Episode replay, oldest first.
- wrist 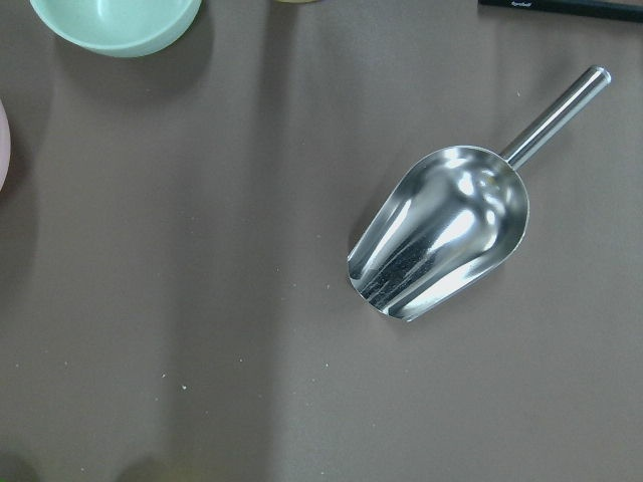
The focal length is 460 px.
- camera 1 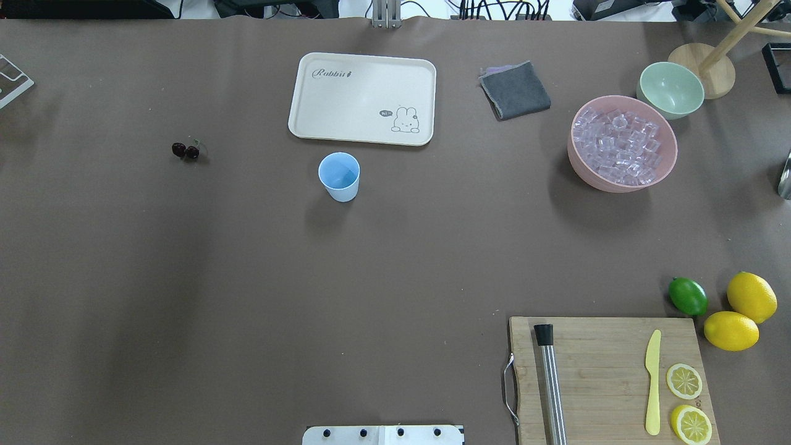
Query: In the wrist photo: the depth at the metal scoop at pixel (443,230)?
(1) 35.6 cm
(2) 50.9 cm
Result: 1
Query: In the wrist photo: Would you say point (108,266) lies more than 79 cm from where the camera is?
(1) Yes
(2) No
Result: 2
